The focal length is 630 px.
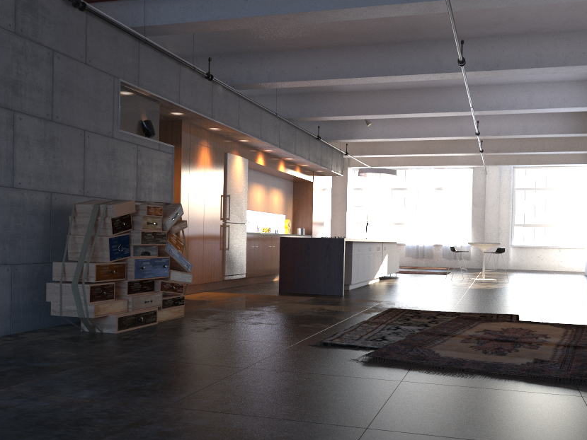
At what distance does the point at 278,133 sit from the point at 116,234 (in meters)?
6.72

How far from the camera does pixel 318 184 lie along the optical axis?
16.9m

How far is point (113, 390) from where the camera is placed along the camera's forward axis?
371cm

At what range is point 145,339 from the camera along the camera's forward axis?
18.3 ft

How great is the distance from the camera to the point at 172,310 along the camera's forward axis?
22.9 feet

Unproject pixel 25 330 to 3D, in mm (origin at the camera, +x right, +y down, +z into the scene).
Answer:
(-2511, 1034, 5914)

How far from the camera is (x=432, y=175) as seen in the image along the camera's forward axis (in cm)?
2365

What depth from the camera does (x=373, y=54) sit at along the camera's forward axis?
9.83 m

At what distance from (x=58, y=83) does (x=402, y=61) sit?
5.30 metres

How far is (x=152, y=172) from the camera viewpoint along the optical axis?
8.03 meters

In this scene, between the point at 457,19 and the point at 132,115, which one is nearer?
the point at 132,115

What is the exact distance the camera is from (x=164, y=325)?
6.46 m

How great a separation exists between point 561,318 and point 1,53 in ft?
22.3

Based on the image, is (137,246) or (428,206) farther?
(428,206)

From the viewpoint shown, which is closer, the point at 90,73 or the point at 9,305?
the point at 9,305

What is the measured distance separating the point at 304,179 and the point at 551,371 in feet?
38.6

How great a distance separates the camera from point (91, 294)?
5764mm

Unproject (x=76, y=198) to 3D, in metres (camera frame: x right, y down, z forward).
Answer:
(-2.26, -0.22, 6.63)

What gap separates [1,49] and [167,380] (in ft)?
11.5

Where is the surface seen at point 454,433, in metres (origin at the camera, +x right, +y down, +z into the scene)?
(0.77, 1.02, 2.93)

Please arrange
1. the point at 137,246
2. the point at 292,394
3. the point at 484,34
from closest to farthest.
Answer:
1. the point at 292,394
2. the point at 137,246
3. the point at 484,34

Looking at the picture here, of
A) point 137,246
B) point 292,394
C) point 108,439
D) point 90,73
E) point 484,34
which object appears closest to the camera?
point 108,439

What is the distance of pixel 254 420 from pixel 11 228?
12.0 ft
